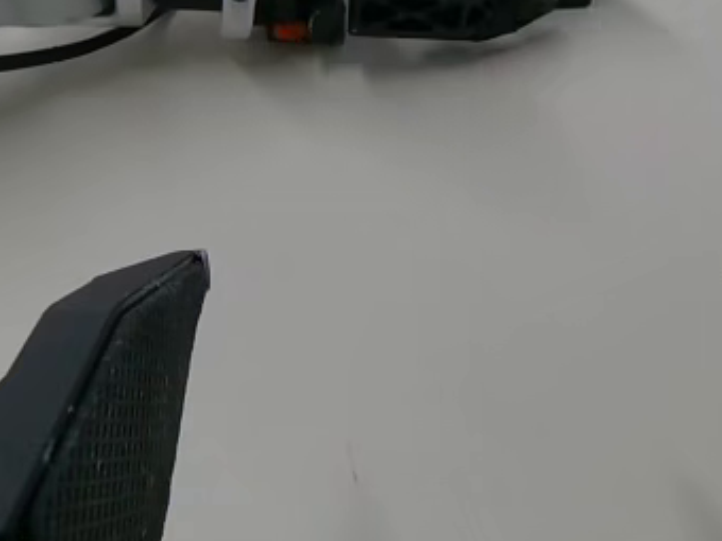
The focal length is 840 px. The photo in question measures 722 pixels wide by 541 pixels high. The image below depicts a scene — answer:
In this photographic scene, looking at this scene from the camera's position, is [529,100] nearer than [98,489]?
No

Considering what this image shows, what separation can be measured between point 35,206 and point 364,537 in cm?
14.9

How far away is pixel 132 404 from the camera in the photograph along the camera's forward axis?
0.257 feet

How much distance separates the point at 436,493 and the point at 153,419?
12.1cm

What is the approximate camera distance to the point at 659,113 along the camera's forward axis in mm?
274

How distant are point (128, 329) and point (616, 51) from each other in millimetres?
258

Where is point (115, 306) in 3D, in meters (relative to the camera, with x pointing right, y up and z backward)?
(-0.023, -0.003, -0.080)

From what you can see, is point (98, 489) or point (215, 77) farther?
point (215, 77)

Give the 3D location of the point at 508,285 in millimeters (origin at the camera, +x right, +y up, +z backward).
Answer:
(41, -4, -234)

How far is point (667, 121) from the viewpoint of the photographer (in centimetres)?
27.1

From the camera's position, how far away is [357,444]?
204 mm

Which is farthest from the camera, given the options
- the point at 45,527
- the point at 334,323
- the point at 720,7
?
the point at 720,7

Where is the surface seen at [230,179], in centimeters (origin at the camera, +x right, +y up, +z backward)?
(-4.1, 2.9, -26.4)

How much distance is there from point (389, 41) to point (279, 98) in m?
0.049

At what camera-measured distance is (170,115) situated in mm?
284

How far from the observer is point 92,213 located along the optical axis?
0.260 m

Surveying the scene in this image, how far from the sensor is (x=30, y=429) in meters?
0.065

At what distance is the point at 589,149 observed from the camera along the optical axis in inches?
10.43

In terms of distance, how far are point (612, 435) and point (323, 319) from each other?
80mm

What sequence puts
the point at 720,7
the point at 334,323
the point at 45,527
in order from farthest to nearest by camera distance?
the point at 720,7, the point at 334,323, the point at 45,527

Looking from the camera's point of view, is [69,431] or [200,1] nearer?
[69,431]

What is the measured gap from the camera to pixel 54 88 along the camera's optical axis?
0.969 feet
